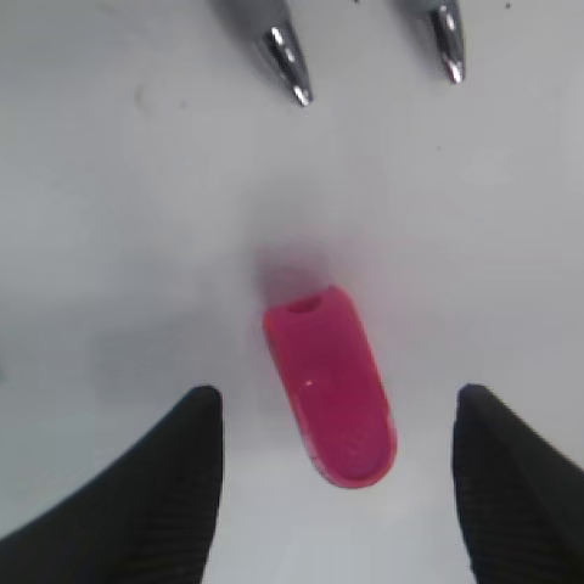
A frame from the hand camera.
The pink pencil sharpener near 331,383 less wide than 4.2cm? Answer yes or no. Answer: yes
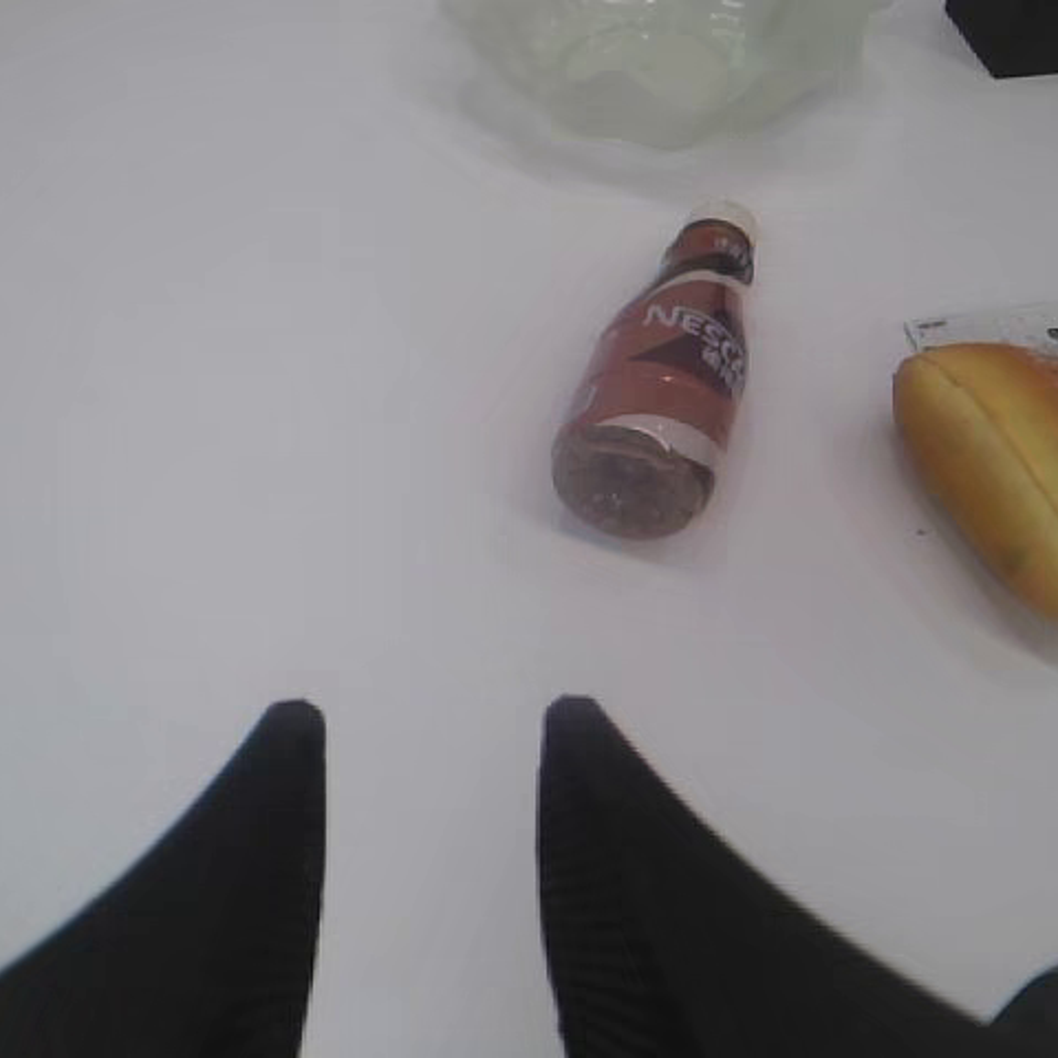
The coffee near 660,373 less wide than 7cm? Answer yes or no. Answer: yes
